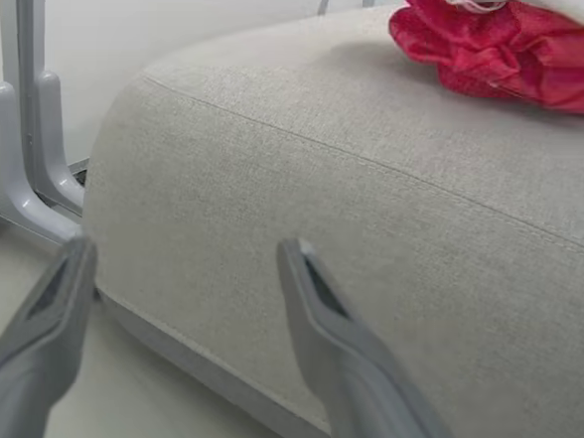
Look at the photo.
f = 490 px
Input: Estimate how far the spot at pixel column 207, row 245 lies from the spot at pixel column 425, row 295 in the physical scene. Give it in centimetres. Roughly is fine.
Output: Somewhere around 16 centimetres.
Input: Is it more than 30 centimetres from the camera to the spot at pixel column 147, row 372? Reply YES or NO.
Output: YES
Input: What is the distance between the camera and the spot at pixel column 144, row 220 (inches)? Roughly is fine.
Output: Depth: 16 inches.
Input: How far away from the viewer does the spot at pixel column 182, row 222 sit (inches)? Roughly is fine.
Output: Looks like 15 inches.
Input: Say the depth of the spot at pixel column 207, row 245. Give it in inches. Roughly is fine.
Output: Close to 15 inches.
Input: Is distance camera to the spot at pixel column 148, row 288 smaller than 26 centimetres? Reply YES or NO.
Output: NO
